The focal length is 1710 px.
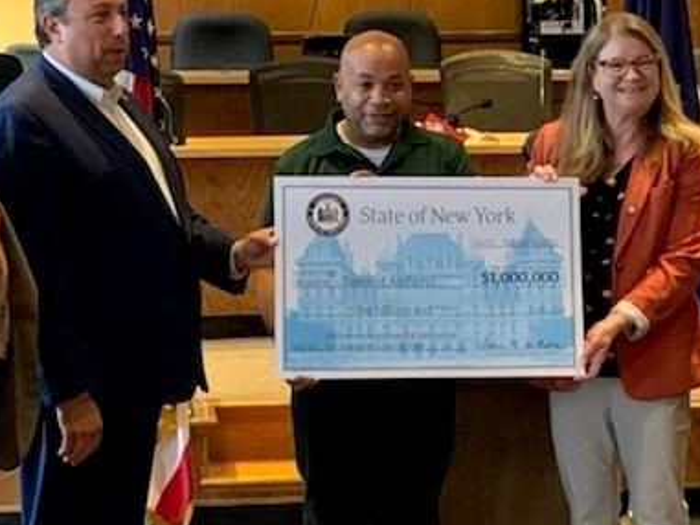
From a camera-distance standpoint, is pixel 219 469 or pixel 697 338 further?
pixel 219 469

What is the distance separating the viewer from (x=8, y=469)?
297 cm

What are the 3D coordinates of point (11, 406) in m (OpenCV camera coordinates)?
(-0.57, 0.25, 2.97)

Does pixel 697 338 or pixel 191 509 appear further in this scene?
pixel 191 509

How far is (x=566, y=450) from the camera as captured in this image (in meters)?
3.53

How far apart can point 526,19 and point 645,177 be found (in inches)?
277

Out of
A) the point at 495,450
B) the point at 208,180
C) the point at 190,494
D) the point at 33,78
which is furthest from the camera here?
the point at 208,180

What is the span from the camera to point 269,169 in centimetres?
652

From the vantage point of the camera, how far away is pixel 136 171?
3.21 metres

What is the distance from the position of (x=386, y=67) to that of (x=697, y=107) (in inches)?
79.5

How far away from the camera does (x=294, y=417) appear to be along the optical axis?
3.57m

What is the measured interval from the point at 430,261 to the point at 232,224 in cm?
316

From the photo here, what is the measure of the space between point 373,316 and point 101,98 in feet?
2.25

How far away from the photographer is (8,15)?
44.6 feet

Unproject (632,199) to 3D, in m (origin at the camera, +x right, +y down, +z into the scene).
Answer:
(0.57, -0.13, 3.42)

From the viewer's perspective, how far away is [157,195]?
3241mm

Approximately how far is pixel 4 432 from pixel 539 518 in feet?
4.63

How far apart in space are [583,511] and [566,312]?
44 centimetres

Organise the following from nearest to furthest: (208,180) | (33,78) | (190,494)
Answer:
1. (33,78)
2. (190,494)
3. (208,180)

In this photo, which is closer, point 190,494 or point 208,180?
point 190,494

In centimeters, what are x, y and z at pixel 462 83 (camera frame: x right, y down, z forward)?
(51, -82, 777)

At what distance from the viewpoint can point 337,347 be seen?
341 cm

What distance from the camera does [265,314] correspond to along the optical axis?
352cm
